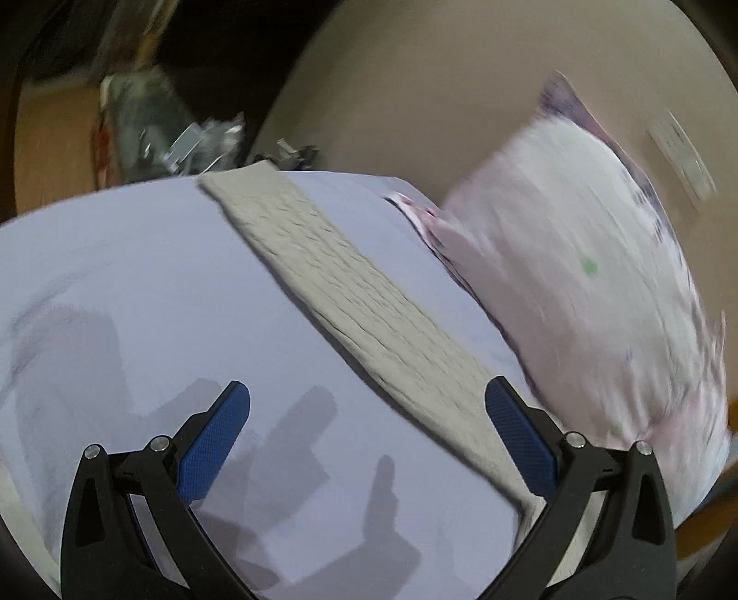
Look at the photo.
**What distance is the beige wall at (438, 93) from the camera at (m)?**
0.434 m

